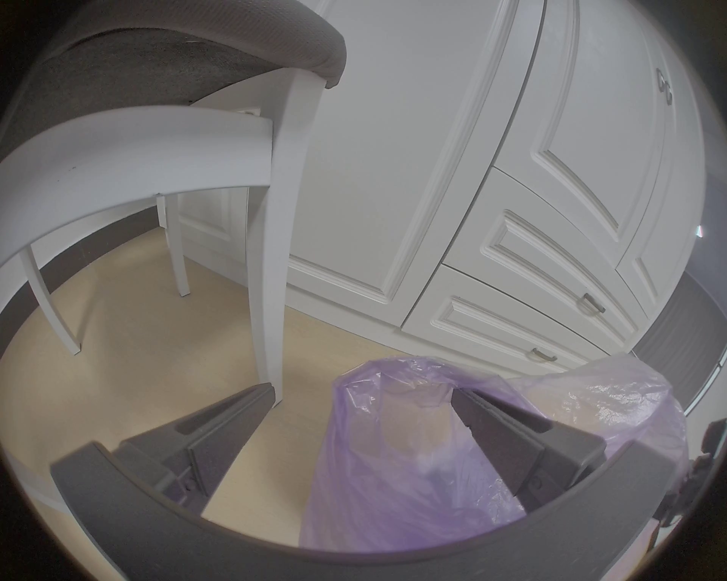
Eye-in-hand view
Question: Does the spot at (305, 445) fall at a range of less than 0.1 metres from the camera?
Answer: No

Question: Tell me which of the spot at (494, 317) and the spot at (466, 194) is more distant from the lens.
Answer: Looking at the spot at (494, 317) and the spot at (466, 194), the one further back is the spot at (494, 317).

Question: Tell me how much more distant the spot at (319, 280) is than the spot at (283, 429).
Answer: From the viewpoint, the spot at (319, 280) is farther than the spot at (283, 429) by approximately 0.141 metres.

Question: Tell me how far into the scene the spot at (241, 134) sits, measured from the camera.
Answer: The image puts the spot at (241, 134) at a depth of 0.071 metres.

Question: Looking at this photo, what's the depth of the spot at (197, 311)?
Answer: The camera sees the spot at (197, 311) at a depth of 0.382 metres.

